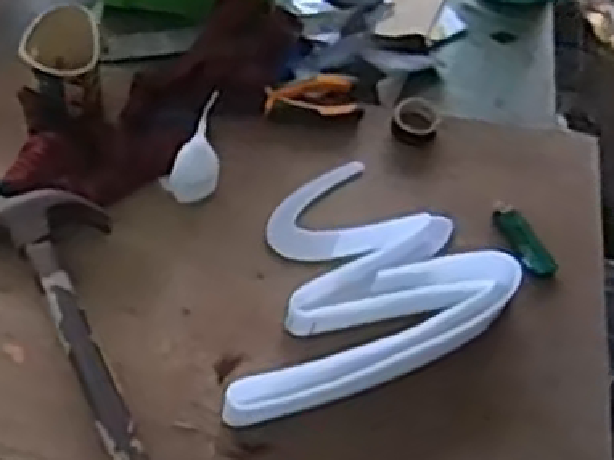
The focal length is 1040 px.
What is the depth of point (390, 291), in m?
0.866
